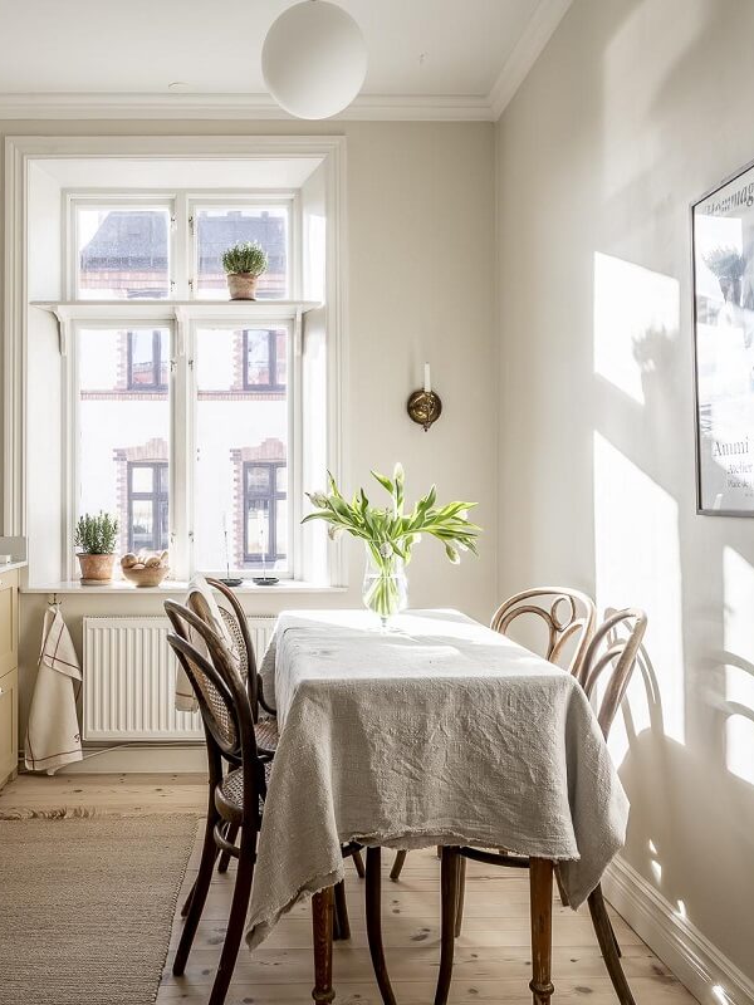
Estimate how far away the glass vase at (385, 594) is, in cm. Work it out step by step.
Endpoints: (388, 552), (384, 627)
Actual size ≈ 20.2 cm
Apparent size = √((388 - 384)² + (627 - 552)²) = 75 px
Focal length ≈ 880 px
Distance from the camera = focal length · actual size / apparent size = 880 · 20.2 / 75 = 237.0 cm
